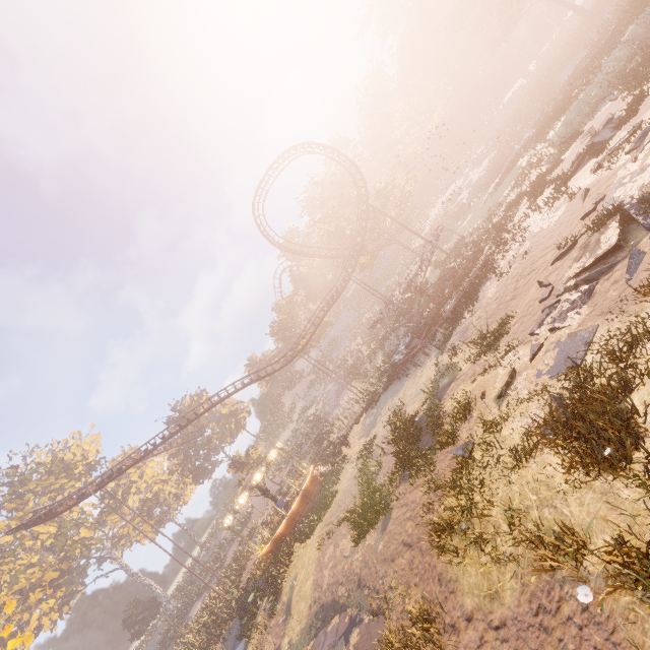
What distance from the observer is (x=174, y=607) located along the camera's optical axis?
46.8m

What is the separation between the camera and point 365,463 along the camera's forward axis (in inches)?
755

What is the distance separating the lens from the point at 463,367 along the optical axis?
14.6 meters

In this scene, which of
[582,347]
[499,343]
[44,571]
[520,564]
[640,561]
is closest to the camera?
[640,561]

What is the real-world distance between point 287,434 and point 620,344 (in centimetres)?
5883

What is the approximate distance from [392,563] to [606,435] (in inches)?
296

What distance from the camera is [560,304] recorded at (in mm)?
10352

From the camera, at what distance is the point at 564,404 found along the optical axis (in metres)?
7.55

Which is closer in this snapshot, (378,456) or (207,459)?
(378,456)

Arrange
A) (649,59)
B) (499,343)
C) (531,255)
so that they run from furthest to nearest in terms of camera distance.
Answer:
(649,59), (531,255), (499,343)

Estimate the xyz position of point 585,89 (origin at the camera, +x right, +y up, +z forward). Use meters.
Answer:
(18.94, 17.09, 23.62)

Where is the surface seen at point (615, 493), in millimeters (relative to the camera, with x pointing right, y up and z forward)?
(4291, -2479, 4793)

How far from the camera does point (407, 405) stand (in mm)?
18562

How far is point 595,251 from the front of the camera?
10289 millimetres

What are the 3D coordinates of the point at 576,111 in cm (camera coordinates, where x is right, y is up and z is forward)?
(1830, 1556, 2366)

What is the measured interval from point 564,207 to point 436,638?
58.8 ft

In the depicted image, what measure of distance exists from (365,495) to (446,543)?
24.2 ft

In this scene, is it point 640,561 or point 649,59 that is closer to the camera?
point 640,561

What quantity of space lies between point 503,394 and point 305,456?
3543 cm

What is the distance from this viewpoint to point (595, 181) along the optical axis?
14391 millimetres

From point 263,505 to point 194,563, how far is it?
25.8 m

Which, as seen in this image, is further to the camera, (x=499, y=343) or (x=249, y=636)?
(x=249, y=636)

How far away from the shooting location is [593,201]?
1291 cm
